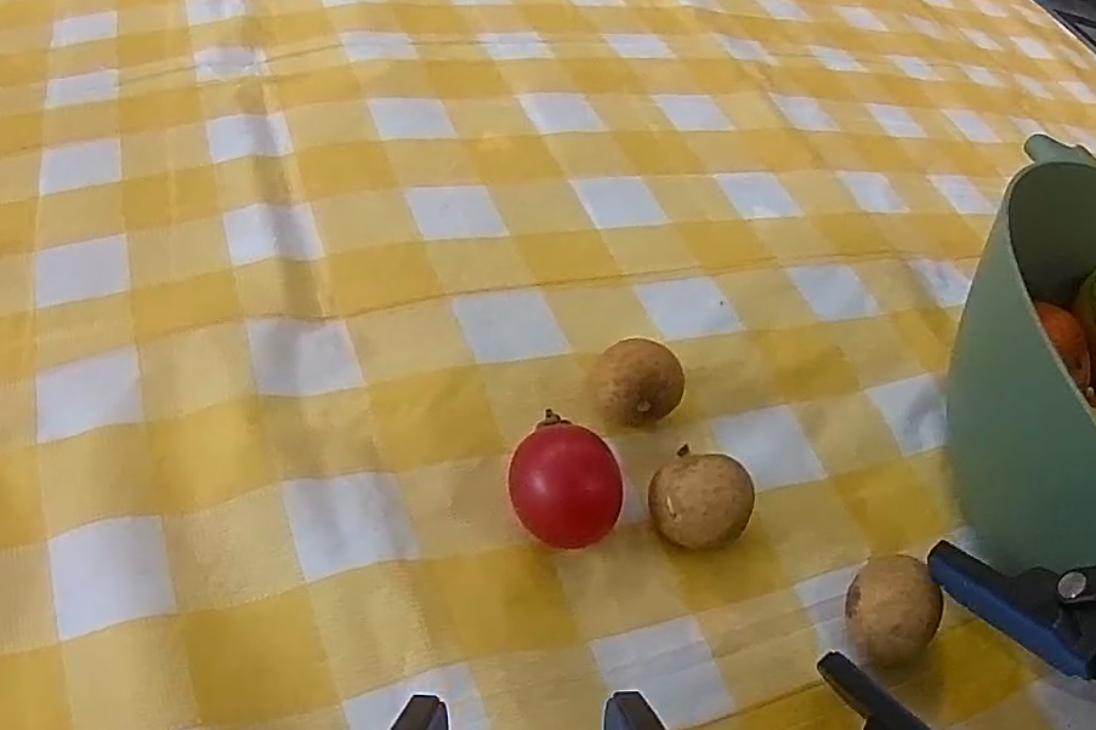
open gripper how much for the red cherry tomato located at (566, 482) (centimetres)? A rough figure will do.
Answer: 3cm
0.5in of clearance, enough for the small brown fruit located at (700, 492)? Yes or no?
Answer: No
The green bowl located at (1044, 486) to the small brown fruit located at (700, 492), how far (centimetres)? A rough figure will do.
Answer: 9cm
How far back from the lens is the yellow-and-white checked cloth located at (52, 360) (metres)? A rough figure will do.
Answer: 0.23m
